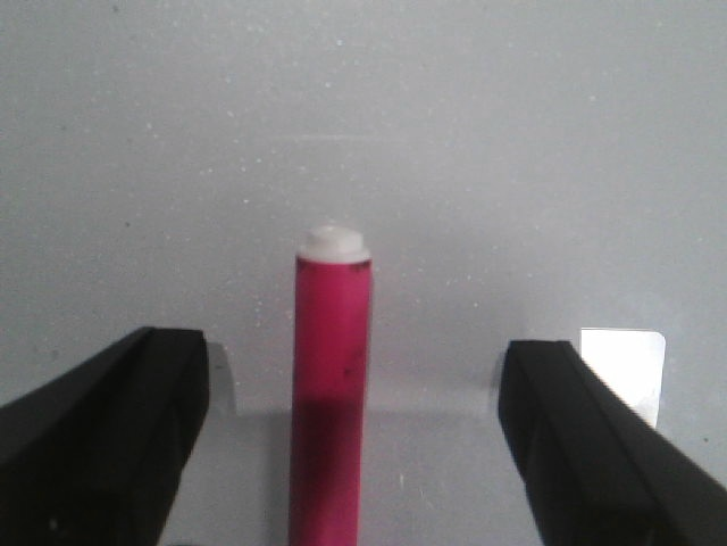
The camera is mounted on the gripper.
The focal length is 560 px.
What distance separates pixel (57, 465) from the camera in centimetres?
7.3
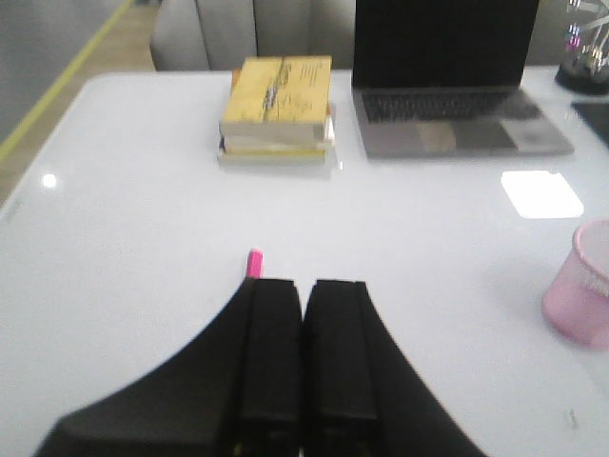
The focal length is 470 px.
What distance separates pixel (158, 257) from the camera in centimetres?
52.6
